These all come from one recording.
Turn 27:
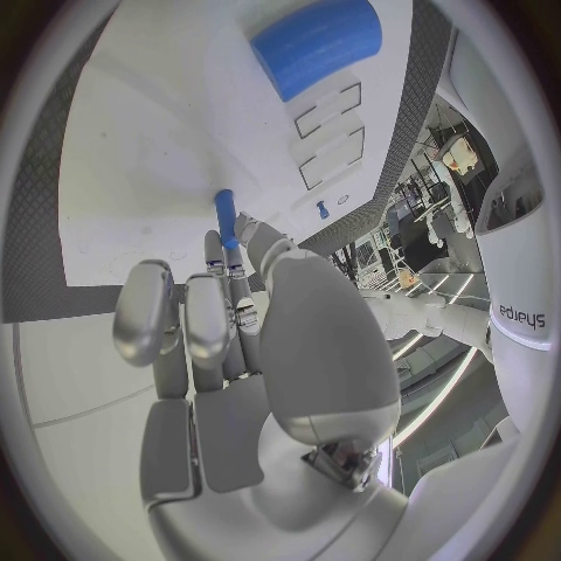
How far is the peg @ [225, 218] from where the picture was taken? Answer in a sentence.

The z-distance from the camera to the peg @ [225, 218] is 4.8 inches.

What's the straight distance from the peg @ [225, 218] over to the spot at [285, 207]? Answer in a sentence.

The spot at [285, 207] lies at a distance from the peg @ [225, 218] of about 4.3 inches.

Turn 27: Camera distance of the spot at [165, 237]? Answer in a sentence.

Seen from the camera, the spot at [165, 237] lies at a depth of 6.0 inches.

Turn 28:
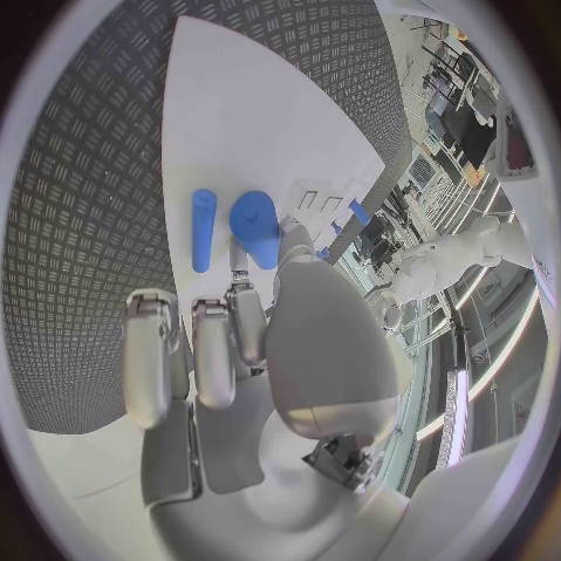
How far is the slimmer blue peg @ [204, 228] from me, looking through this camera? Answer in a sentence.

Relative to the camera, the slimmer blue peg @ [204, 228] sits at a depth of 3.3 inches.

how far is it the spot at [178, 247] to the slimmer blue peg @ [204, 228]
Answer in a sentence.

The straight-line distance between the spot at [178, 247] and the slimmer blue peg @ [204, 228] is 1.3 inches.

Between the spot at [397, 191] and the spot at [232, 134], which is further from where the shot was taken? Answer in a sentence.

In this photo, of the spot at [232, 134] and the spot at [397, 191], the more distant one is the spot at [397, 191].

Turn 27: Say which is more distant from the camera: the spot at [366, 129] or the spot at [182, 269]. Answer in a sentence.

Between the spot at [182, 269] and the spot at [366, 129], the one that lies farther from the camera is the spot at [182, 269].

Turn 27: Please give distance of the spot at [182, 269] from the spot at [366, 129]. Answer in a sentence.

From the spot at [182, 269] to the spot at [366, 129] it is 11.6 inches.

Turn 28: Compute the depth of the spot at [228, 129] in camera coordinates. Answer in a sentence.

Measured from the camera, the spot at [228, 129] is 2.6 inches away.

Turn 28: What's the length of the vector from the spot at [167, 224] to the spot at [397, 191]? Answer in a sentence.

The actual distance between the spot at [167, 224] and the spot at [397, 191] is close to 33.9 inches.

